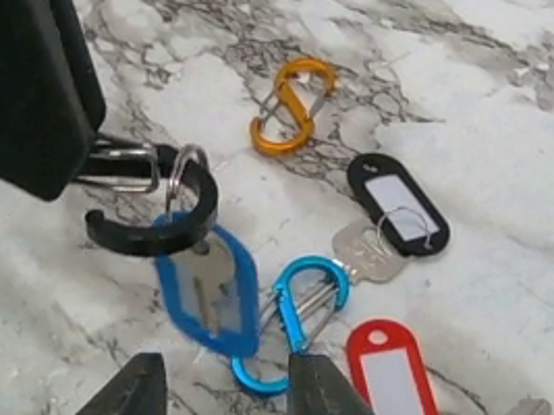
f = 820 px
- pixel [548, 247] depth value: 27.4 cm.
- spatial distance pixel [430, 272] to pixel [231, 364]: 7.3 cm.
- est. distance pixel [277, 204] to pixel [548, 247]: 9.3 cm.
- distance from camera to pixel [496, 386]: 24.2 cm.
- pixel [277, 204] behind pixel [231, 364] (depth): 4.1 cm.
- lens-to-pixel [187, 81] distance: 32.9 cm.
